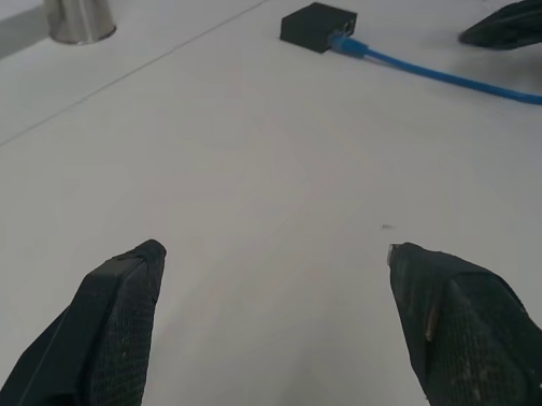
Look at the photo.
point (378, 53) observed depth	35.2 centimetres.
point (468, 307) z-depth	7.0 centimetres.
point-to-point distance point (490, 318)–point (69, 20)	39.6 centimetres.
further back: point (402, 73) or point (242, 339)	Point (402, 73).
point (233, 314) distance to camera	16.9 centimetres.
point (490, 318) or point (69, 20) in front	Point (490, 318).
